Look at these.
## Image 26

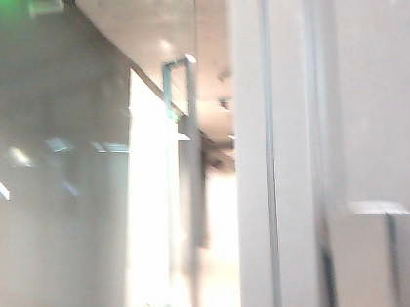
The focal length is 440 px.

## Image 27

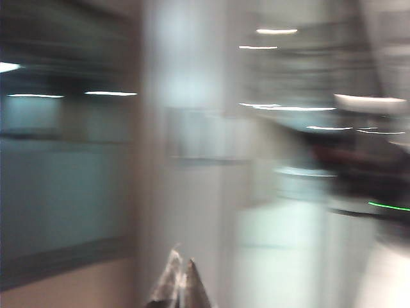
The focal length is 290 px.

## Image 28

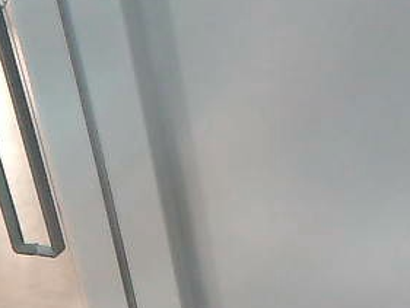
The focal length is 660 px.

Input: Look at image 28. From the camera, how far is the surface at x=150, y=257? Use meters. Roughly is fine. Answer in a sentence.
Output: The surface at x=150, y=257 lies at roughly 0.3 meters from the camera.
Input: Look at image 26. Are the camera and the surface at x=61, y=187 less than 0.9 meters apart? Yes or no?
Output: no
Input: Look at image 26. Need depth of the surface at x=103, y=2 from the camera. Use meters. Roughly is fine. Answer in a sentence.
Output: From the look of it, the surface at x=103, y=2 is 2.2 meters from the camera.
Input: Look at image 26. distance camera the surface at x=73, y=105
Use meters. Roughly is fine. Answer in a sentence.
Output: From where the picture was taken, the surface at x=73, y=105 is about 2.2 meters away.
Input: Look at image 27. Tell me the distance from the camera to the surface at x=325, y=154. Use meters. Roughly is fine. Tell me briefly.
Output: The surface at x=325, y=154 sits 0.4 meters from the camera.
